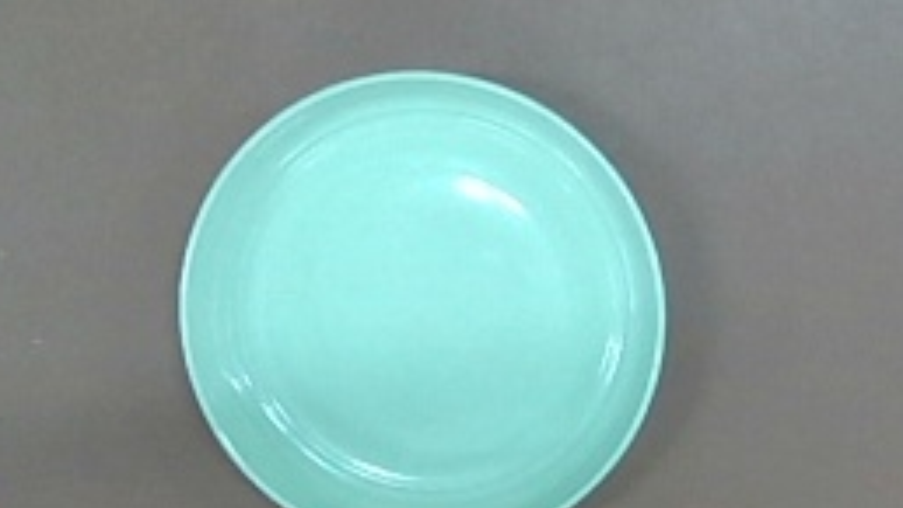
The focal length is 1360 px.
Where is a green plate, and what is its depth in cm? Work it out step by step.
Location: (421, 306)
Endpoints: (180, 313), (666, 313)
Apparent size = 666 - 180 = 486 px
Physical size ≈ 19.8 cm
Distance = focal length · physical size / apparent size = 1360 · 19.8 / 486 = 55.4 cm
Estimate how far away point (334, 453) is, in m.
0.582
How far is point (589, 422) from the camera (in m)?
0.579
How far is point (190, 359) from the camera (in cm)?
55.2
